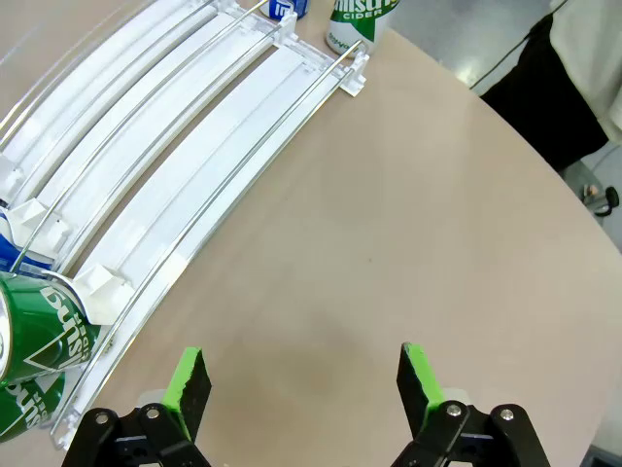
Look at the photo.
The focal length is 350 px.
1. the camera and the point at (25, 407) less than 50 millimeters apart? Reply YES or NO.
NO.
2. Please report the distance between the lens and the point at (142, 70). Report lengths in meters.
0.263 meters.
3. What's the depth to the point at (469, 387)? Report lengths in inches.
10.4 inches.
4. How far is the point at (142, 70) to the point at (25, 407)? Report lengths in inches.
10.8 inches.
